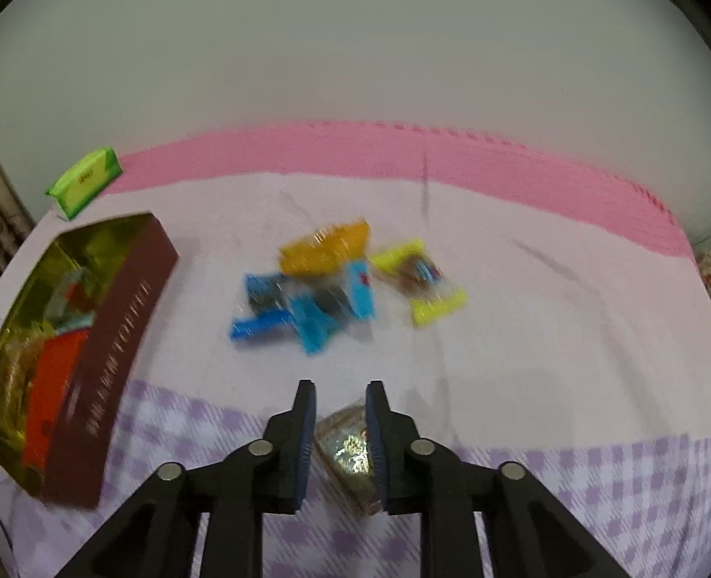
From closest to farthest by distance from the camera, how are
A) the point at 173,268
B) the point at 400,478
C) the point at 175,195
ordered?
the point at 400,478, the point at 173,268, the point at 175,195

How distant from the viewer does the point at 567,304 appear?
0.20 metres

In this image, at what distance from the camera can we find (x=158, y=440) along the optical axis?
0.14m

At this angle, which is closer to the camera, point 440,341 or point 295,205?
point 440,341

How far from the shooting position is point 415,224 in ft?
0.82

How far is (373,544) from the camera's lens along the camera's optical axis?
107mm

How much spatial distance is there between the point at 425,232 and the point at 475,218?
0.185 feet

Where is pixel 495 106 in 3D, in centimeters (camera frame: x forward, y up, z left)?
(32.5, 25.1, -19.3)

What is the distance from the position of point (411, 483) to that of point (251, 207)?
0.888 ft

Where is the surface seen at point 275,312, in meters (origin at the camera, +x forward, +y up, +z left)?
(0.173, -0.014, 0.047)

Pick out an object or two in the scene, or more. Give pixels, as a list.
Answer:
- small grey-green wrapped cake (347, 450)

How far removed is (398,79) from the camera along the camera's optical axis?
32.7 centimetres

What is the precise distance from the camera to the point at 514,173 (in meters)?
0.31

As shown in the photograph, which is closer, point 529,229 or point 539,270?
point 539,270

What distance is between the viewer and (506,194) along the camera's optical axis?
0.939 feet

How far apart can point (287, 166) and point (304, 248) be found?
185 millimetres

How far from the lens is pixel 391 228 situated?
0.24 metres

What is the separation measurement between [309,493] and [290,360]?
7.9 cm
